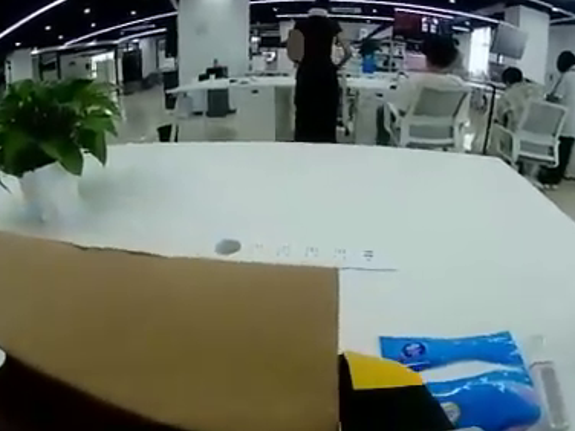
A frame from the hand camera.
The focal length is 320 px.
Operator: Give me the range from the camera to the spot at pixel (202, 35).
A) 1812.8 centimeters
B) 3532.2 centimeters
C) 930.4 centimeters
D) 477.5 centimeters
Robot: D)
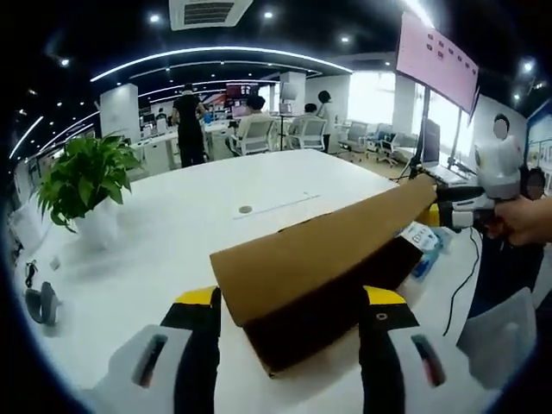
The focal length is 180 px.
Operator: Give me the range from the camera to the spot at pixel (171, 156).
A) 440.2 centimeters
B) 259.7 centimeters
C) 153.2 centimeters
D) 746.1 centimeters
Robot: B)
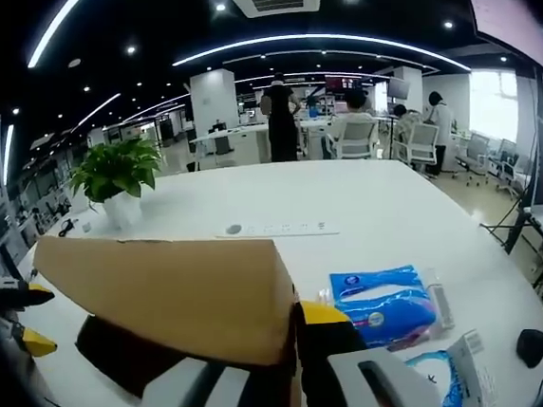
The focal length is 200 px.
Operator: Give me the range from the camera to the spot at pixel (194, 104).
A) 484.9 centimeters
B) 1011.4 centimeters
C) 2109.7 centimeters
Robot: A)
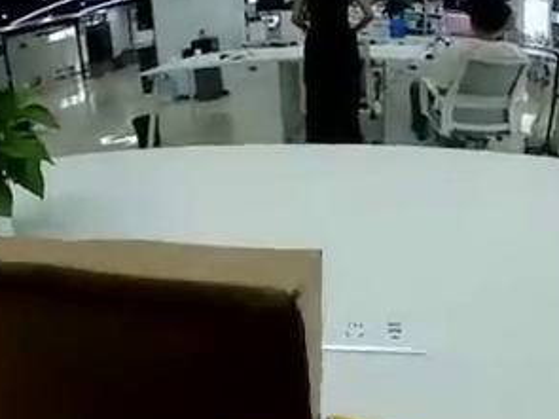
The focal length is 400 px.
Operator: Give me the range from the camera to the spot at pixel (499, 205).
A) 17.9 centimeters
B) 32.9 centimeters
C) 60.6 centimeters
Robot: C)
